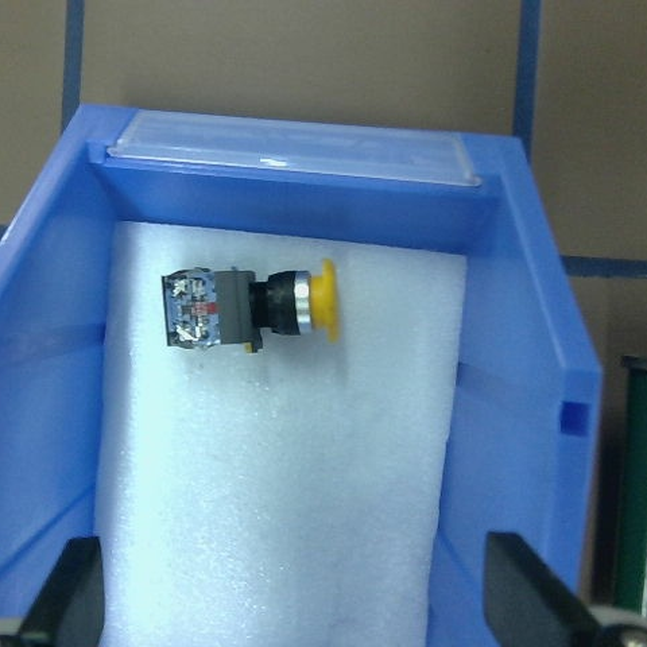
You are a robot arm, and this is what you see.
Question: Where does the bin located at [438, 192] sit laterally compared with the fingertips? Answer in a sentence.
Answer: The left/right displacement of the bin relative to the tool tip is 7.1 centimetres right.

Question: Along the tool's pointing axis, how far past the tip is the bin? Answer in a sentence.
Answer: Looking down the gripper's axis, the fingertips are behind the bin by 11.7 centimetres.

Question: In gripper-forward terms, how far away is the white foam from the tips? Answer in a sentence.
Answer: Moving straight along its axis, the tool tip reaches the level of the white foam after 14.3 centimetres.

Question: Looking through the gripper camera, what's the vertical distance between the gripper's aim line and the bin? Answer in a sentence.
Answer: Seen from the wrist camera, the bin sits off the gripper axis vertically, at 10.2 centimetres up.

